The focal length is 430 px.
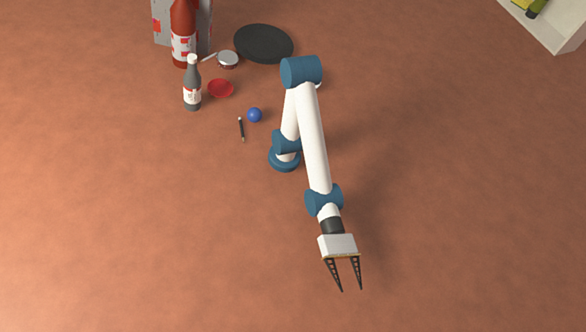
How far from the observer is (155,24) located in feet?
5.29

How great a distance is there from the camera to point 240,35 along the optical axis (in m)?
1.78

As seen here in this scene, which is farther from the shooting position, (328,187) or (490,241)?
(490,241)

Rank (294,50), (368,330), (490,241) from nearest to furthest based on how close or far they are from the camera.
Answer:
(368,330)
(490,241)
(294,50)

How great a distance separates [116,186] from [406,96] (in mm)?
1180

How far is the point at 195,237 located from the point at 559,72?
1917mm

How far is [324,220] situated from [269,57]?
32.17 inches

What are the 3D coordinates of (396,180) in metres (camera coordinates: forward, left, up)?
(1.526, -0.370, -0.053)

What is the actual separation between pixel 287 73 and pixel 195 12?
52.6cm

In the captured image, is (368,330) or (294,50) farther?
(294,50)

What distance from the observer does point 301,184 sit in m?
1.44

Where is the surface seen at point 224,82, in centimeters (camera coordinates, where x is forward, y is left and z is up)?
(161.9, 25.8, 31.6)

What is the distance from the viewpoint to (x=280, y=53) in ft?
5.85

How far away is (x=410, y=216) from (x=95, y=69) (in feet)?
4.08

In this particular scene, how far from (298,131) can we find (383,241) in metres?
0.45

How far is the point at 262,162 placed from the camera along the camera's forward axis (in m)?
1.46

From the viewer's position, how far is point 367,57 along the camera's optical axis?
6.187 feet

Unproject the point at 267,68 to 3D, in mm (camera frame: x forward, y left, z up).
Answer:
(1724, 105, 393)

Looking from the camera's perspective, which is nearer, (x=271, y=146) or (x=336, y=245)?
(x=336, y=245)

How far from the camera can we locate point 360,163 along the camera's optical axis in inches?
60.60

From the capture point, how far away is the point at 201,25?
1.59 metres

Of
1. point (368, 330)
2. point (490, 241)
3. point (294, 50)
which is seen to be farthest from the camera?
point (294, 50)

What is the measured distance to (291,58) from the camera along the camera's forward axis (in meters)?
1.17
